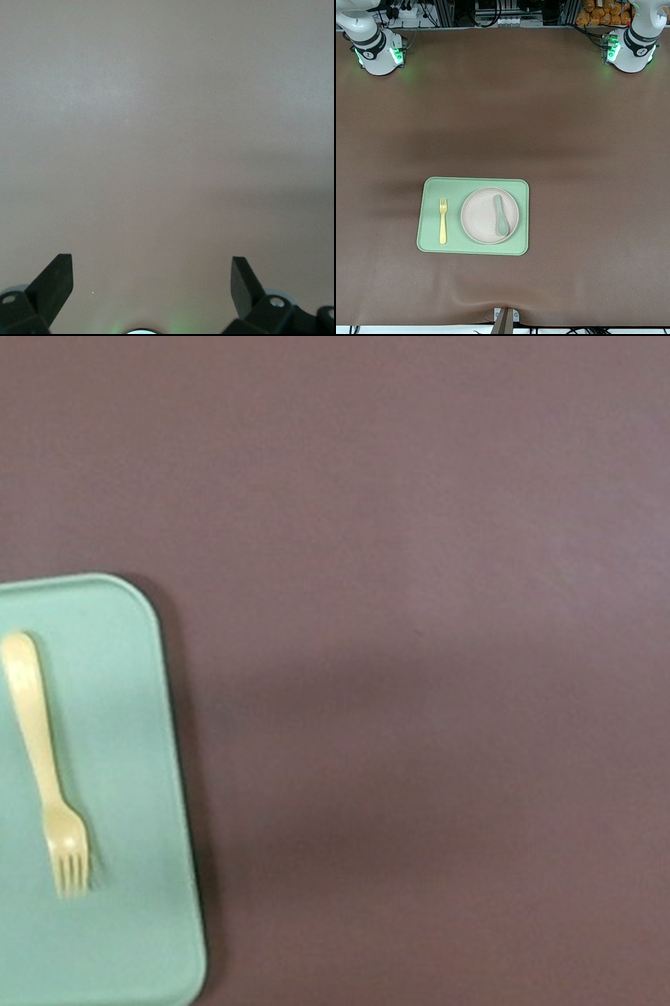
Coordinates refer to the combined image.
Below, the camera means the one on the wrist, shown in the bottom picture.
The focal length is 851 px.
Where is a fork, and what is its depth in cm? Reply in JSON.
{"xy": [42, 765], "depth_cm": 49.9}
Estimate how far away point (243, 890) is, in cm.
50.7
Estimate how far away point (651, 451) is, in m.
0.46
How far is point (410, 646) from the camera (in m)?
0.48
